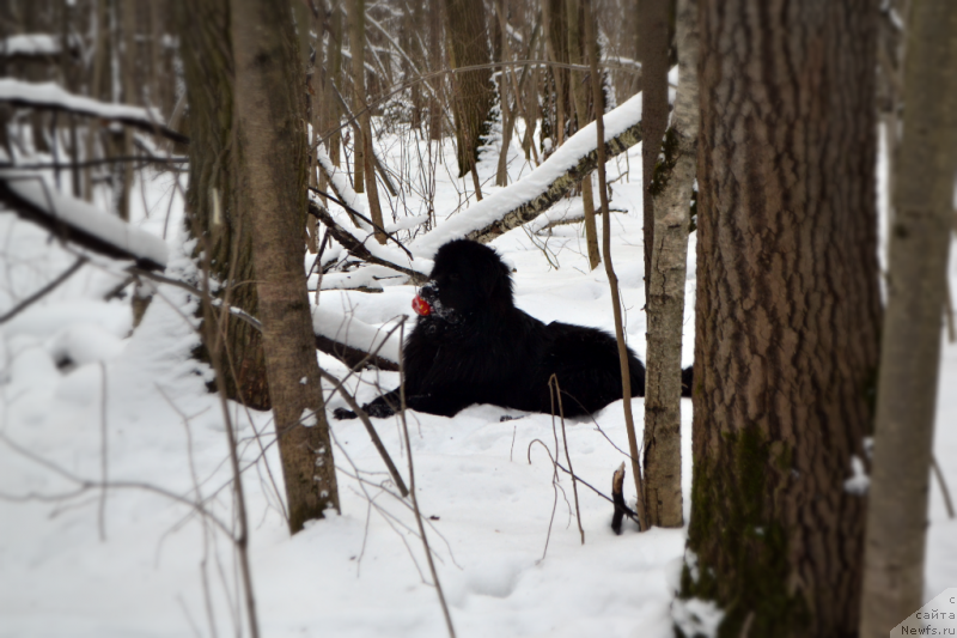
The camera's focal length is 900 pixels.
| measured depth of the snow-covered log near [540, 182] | 402cm. |
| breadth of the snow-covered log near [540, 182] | 16cm. |
